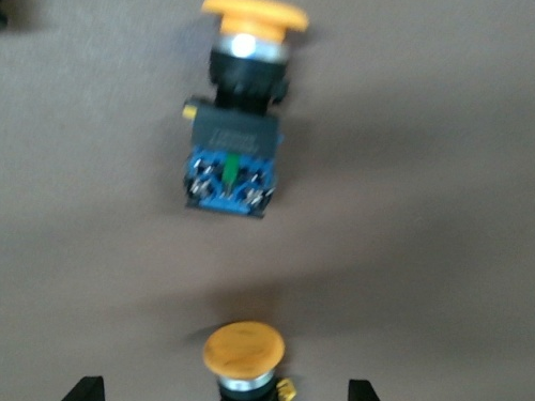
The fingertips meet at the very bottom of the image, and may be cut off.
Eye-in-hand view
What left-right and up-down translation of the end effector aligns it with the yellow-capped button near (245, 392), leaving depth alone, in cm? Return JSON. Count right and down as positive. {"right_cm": 0.5, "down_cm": 1.7}
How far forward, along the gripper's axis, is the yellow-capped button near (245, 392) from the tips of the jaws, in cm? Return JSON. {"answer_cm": 3.0}
